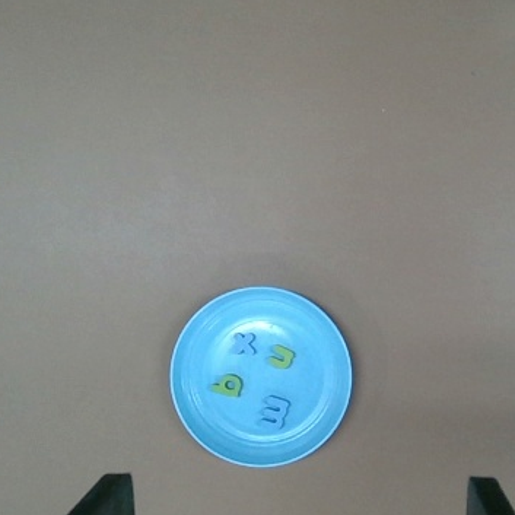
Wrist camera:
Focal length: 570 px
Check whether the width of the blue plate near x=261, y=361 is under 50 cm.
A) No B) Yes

B

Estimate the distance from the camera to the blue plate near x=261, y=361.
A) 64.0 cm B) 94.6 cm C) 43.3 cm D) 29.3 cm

A

